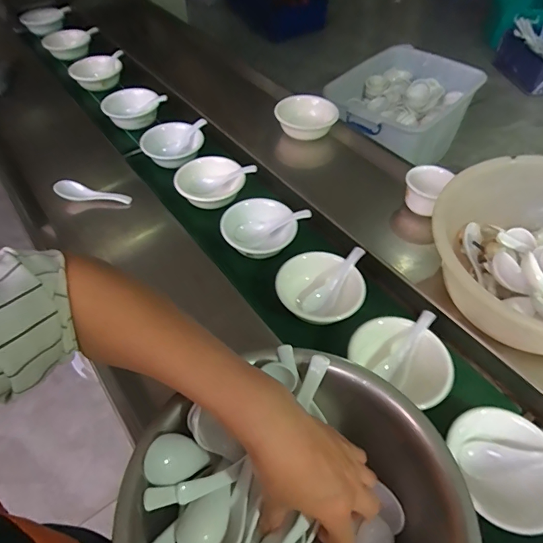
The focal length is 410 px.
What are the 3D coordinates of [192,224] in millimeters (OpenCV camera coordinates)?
(-150, -89, 787)

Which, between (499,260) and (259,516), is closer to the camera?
(259,516)

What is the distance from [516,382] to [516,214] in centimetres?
22.7

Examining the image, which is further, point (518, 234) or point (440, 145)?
point (440, 145)

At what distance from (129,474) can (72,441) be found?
1253 mm

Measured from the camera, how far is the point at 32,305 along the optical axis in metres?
0.270

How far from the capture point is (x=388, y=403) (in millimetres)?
363

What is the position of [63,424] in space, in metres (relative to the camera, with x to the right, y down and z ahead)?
(-0.683, 0.501, 1.353)

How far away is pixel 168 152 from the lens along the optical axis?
0.780 m

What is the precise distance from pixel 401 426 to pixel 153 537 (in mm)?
215

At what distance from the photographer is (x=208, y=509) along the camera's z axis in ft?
1.062

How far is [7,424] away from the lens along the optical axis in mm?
1350

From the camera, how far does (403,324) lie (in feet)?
1.652

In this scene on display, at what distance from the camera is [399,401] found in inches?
14.26

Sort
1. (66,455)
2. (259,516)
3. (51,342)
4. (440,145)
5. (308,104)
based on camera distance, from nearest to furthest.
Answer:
(51,342)
(259,516)
(308,104)
(66,455)
(440,145)

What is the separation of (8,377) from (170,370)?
0.317ft

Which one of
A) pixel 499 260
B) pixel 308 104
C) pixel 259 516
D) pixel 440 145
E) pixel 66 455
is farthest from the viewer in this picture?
pixel 440 145

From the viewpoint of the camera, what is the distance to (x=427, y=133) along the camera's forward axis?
1.766 meters

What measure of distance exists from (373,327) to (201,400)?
0.911 feet

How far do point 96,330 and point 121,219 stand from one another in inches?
32.88

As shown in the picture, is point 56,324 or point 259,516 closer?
point 56,324

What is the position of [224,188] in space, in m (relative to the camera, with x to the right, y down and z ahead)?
(-0.082, -0.143, 0.713)

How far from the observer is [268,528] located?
0.327 metres
